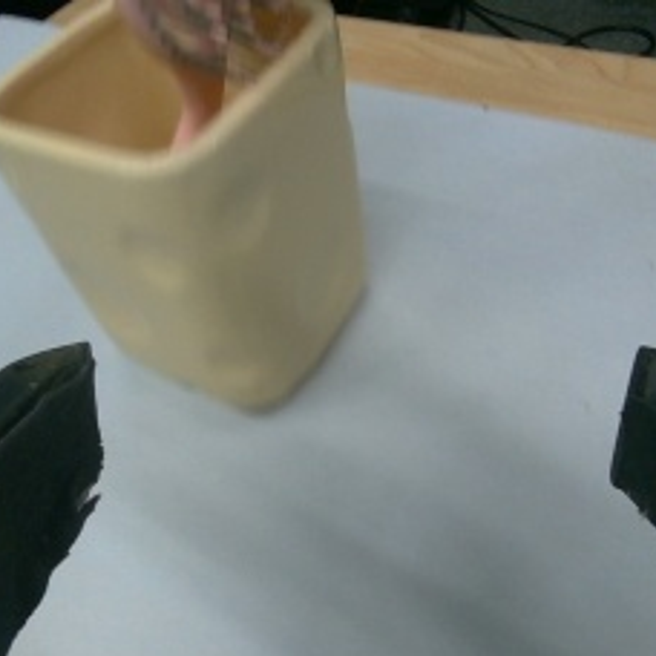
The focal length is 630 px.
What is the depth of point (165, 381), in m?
0.24
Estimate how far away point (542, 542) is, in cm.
17.9
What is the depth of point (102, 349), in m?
0.25
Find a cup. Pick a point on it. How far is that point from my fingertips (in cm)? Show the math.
Where the fingertips would meet: at (341, 392), depth ~ 11.2 cm
Cup: at (205, 243), depth ~ 15.4 cm
Ahead = object depth - fingertip depth = 15.4 - 11.2 = 4.2 cm
Right of the fingertips ~ -3.0 cm
Down from the fingertips ~ -3.4 cm
Straight-line distance = sqrt(ahead**2 + right**2 + down**2) = sqrt(4.2**2 + (-3.0)**2 + (-3.4)**2) = 6.2 cm
